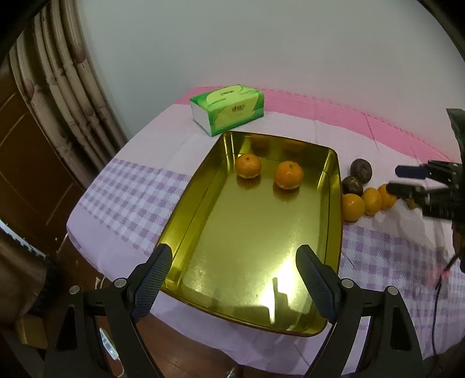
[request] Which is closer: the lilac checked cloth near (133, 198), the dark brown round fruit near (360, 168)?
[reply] The dark brown round fruit
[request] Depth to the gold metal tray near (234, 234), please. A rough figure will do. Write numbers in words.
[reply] Two hundred sixteen millimetres
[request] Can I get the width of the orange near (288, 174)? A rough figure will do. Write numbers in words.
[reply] Thirty-nine millimetres
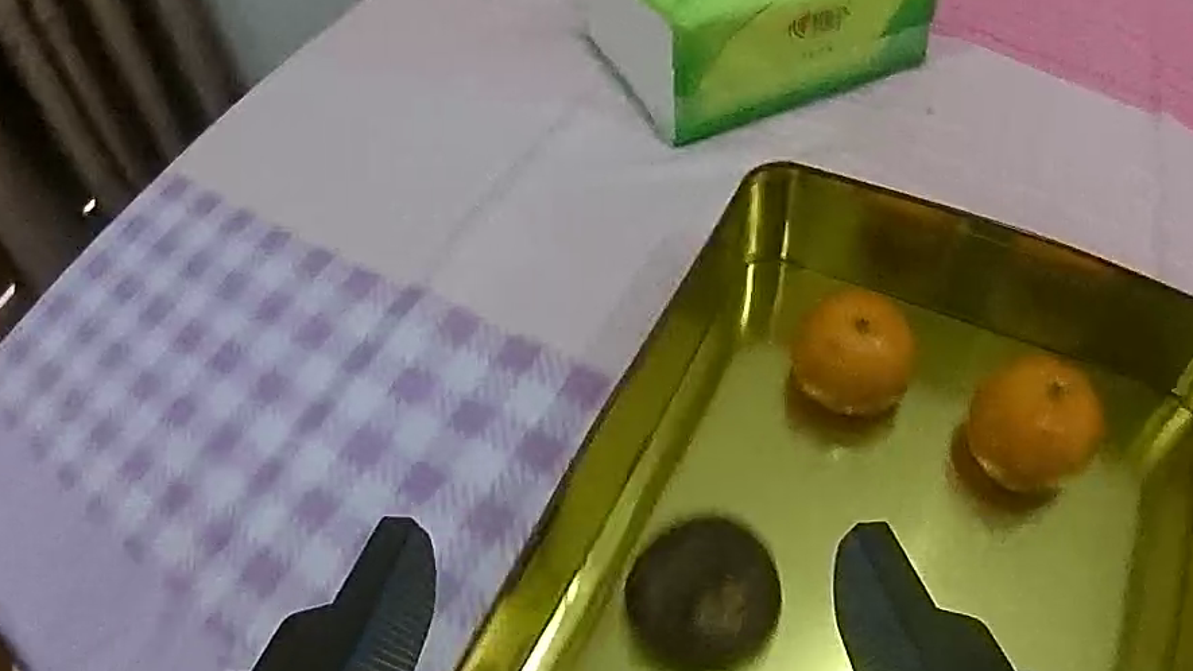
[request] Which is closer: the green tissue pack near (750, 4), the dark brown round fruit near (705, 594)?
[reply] The dark brown round fruit
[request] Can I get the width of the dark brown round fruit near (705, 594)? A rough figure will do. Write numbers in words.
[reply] Thirty-nine millimetres
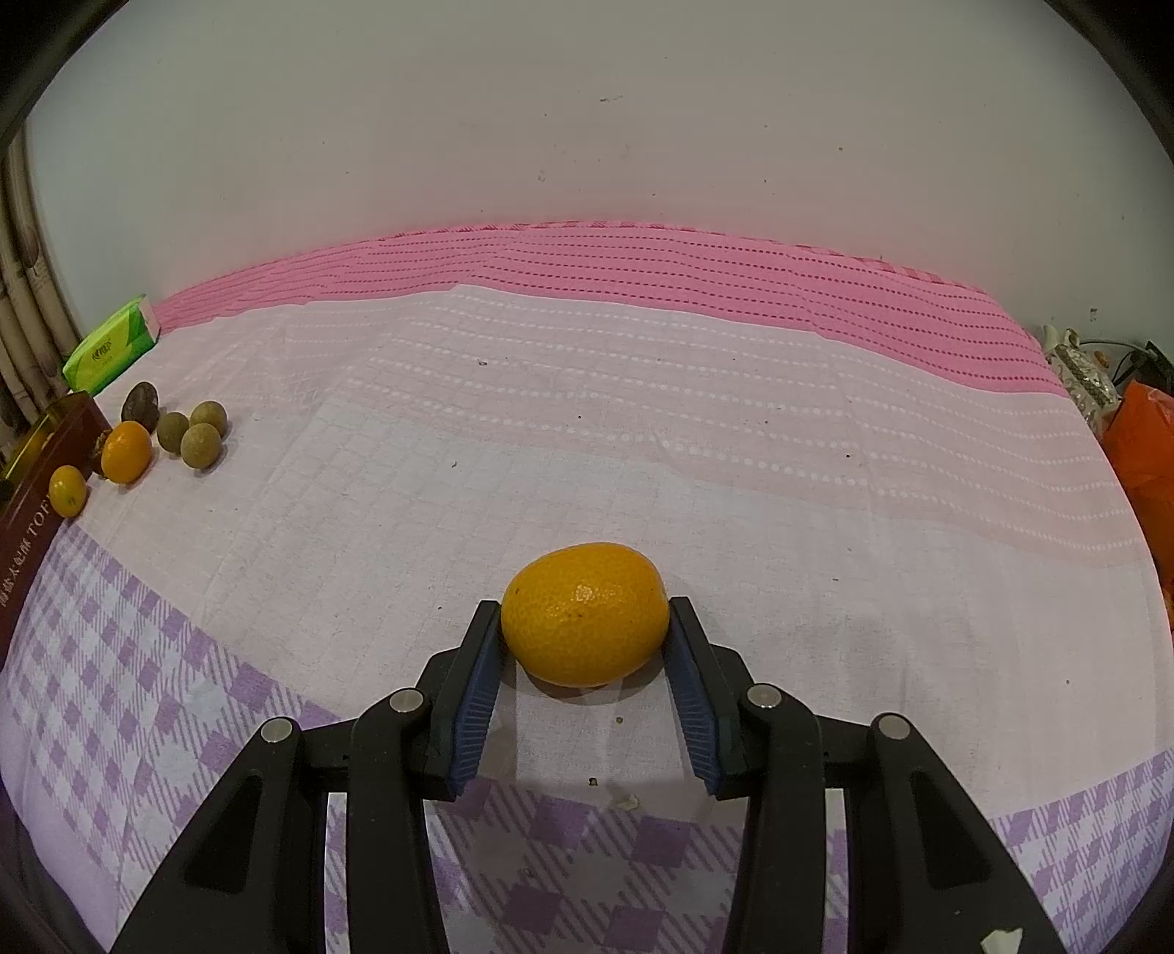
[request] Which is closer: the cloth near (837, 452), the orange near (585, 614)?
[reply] The orange
